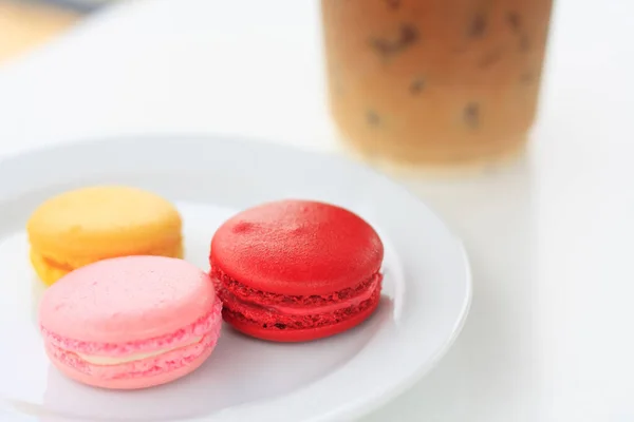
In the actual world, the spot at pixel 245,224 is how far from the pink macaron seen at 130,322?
5.2 centimetres.
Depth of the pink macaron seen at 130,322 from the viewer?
30.9 centimetres.
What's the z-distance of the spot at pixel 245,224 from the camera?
34.7 centimetres.
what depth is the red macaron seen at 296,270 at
32.7 centimetres.
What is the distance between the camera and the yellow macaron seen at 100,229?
35.3 centimetres.
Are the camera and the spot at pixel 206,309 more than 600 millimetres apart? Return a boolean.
False
